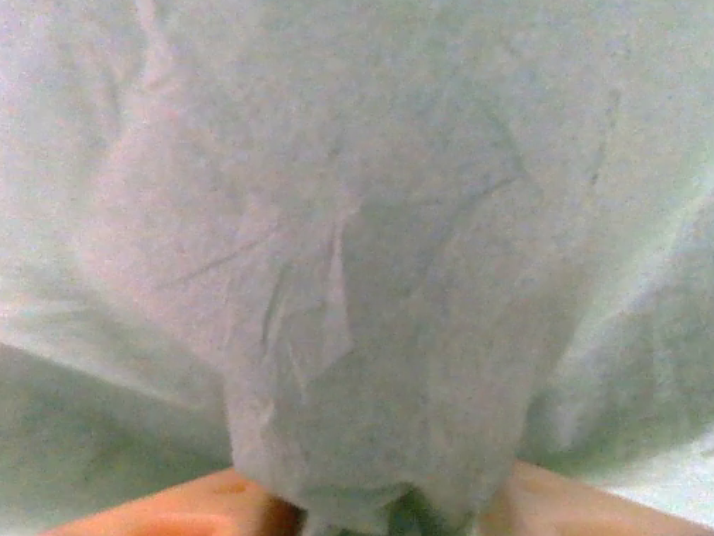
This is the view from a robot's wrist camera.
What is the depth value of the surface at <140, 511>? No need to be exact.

Maybe 3 inches.

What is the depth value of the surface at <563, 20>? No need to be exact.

Maybe 3 inches.

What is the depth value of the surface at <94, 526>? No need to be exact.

Maybe 3 inches.

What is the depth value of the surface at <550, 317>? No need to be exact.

Maybe 3 inches.

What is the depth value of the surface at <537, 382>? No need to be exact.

Maybe 3 inches.

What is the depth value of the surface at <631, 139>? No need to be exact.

Maybe 3 inches.

